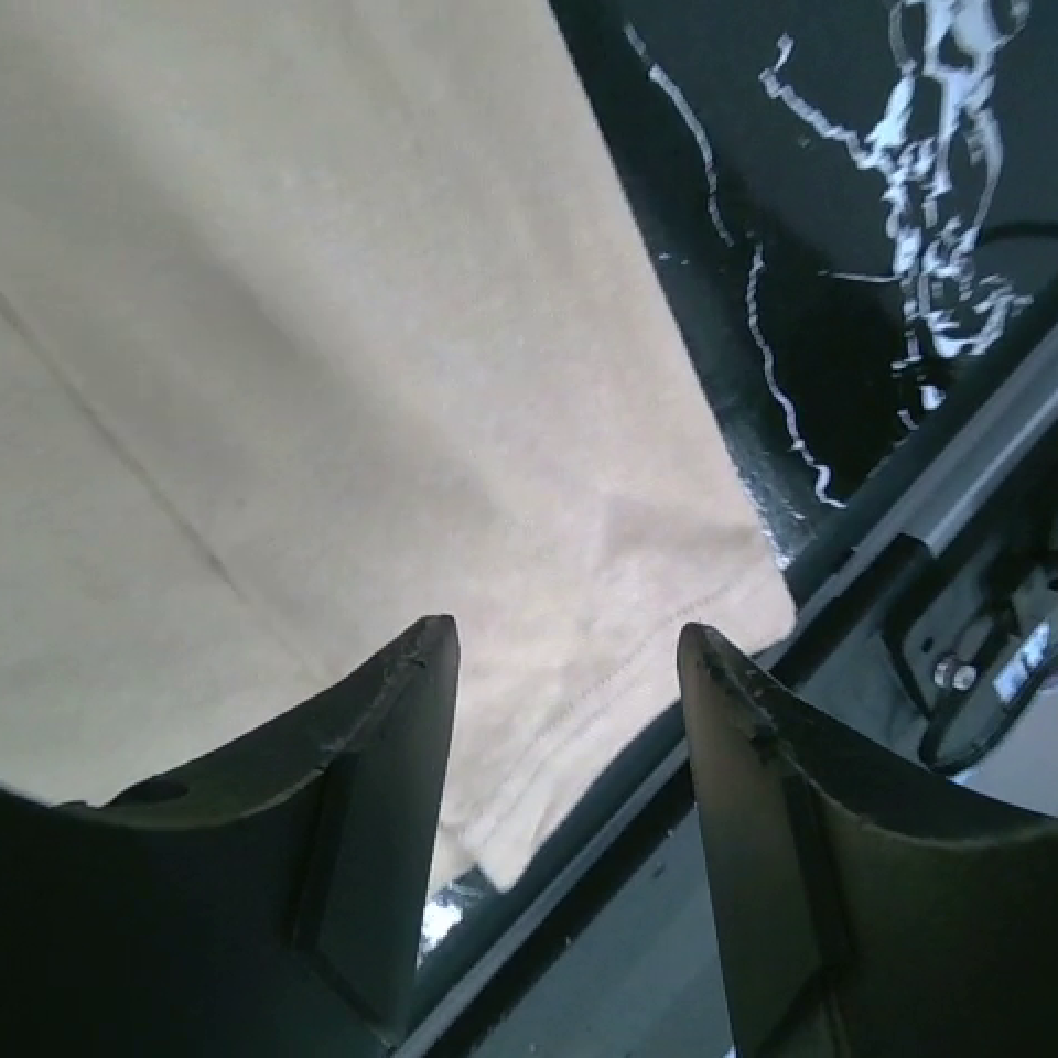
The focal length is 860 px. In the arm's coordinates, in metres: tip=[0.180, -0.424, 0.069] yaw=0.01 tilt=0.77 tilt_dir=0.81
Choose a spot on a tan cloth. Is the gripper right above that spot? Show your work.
Tan cloth: pixel (298, 362)
Going straight down, the gripper lands at: (441, 558)
Offset right in the picture ≈ -0.027 m
Offset up in the picture ≈ 0.044 m
Picture right, in the arm's axes = (cos(yaw), sin(yaw)) = (cos(0.01), sin(0.01)) = (1.000, 0.010)
Picture up, in the arm's axes = (-sin(yaw), cos(yaw)) = (-0.010, 1.000)
Move = offset right * picture right + offset up * picture up = -0.027 * (1.000, 0.010) + 0.044 * (-0.010, 1.000) = (-0.027, 0.044) m
Target = tip + move = (0.180, -0.424) + (-0.027, 0.044) = (0.153, -0.380) m
Length of the move = sqrt((-0.027)^2 + 0.044^2) = 0.052 m
Lined up (within 0.02 m)? 0.052 >= 0.02, so no
